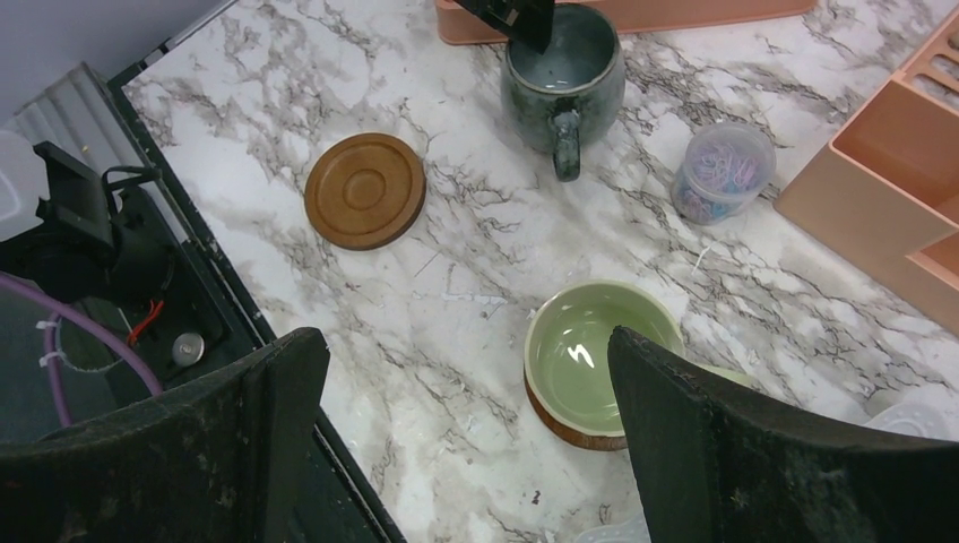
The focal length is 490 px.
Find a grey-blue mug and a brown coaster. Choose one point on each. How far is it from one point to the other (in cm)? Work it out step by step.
Grey-blue mug: at (564, 84), depth: about 35.9 cm
Brown coaster: at (368, 178), depth: about 43.6 cm
Difference in the image plane: about 17.1 cm
Depth difference = 43.6 - 35.9 = 7.7 cm
Total distance = sqrt(difference in the image plane^2 + depth difference^2) = sqrt(17.1^2 + 7.7^2) = 18.8 cm
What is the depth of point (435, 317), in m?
0.40
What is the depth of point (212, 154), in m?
0.48
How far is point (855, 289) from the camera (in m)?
0.35
